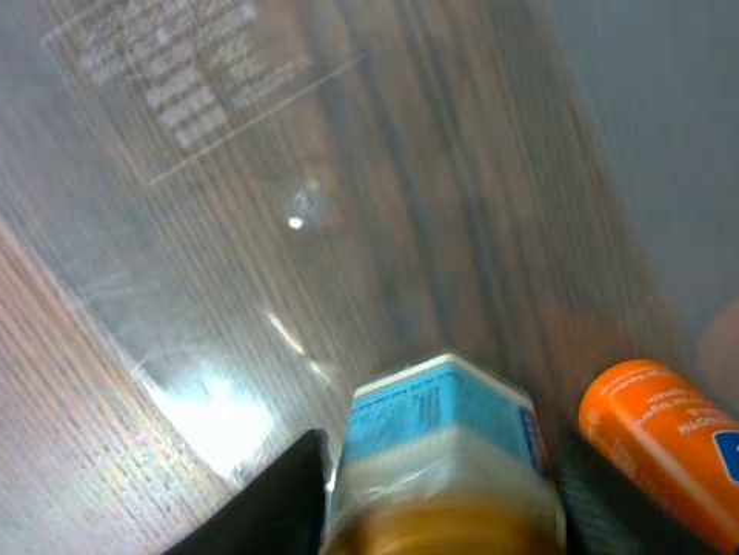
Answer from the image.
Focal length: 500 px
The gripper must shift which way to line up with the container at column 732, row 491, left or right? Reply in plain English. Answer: In this image, the container at column 732, row 491 sits on the gripper's right.
